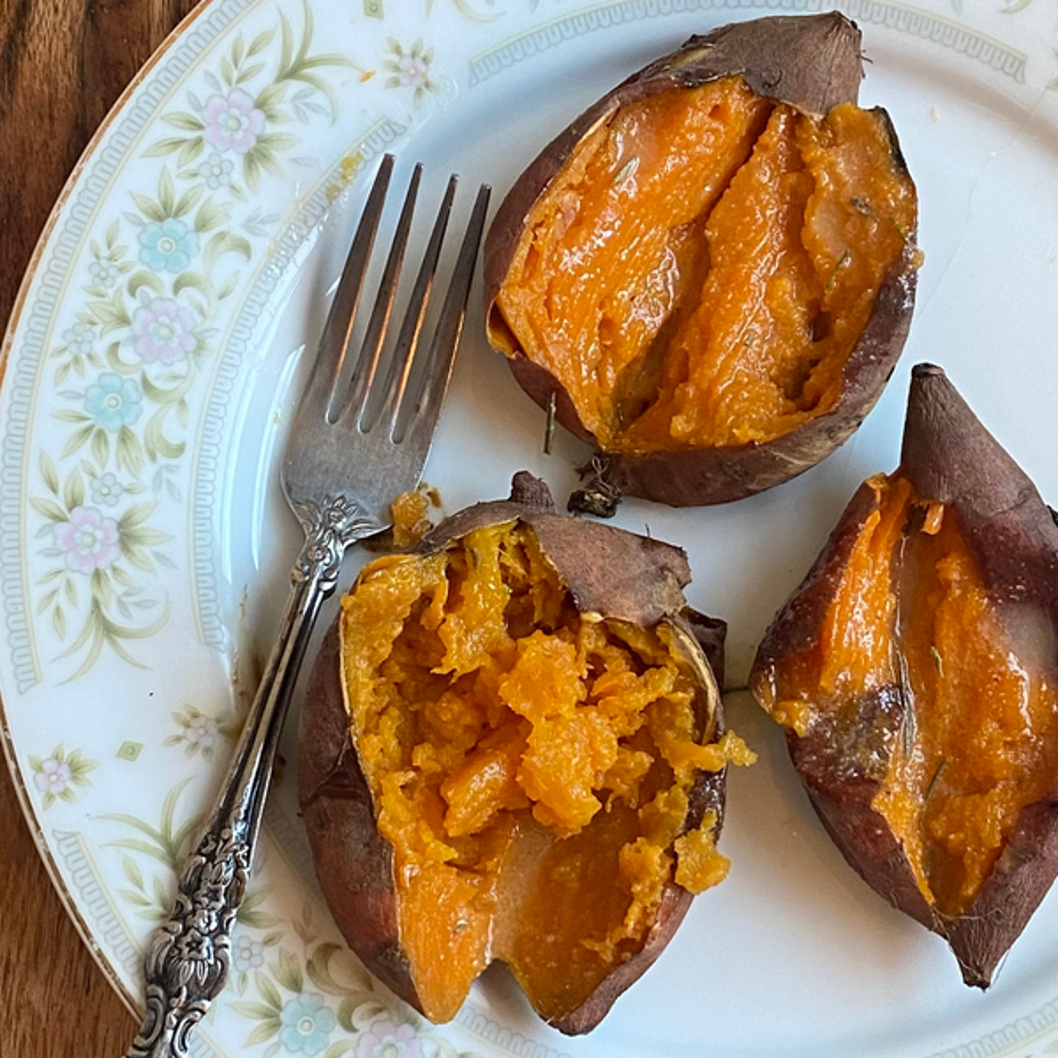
Prompt: How wide does the hand have to open to take the fork tine at column 445, row 335 in cm? Answer in JSON.
Response: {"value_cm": 0.5}

Prompt: How far apart are the baked sweet potato at column 517, row 760 and the fork tine at column 445, row 335 in real space, point to point in cm? Answer in JSON.
Response: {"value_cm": 8.6}

Prompt: What size is the fork tine at column 445, row 335 along its longest edge in cm? Answer in JSON.
Response: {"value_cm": 5.2}

Prompt: How wide must the gripper open to fit around the baked sweet potato at column 517, row 760 in cm? Answer in JSON.
Response: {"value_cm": 7.6}

